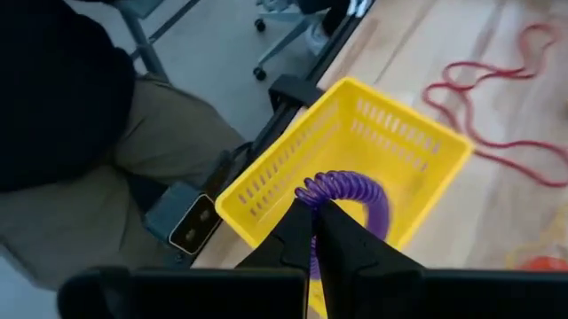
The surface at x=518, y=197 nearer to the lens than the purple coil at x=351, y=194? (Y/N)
N
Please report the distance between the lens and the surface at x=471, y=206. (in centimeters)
That's 23.3 centimeters.
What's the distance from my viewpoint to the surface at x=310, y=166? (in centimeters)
Its depth is about 26.9 centimeters.
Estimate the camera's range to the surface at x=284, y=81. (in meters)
Approximately 0.316 meters.
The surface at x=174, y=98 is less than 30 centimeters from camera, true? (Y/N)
N
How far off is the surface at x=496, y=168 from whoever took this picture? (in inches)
9.6 inches or so.
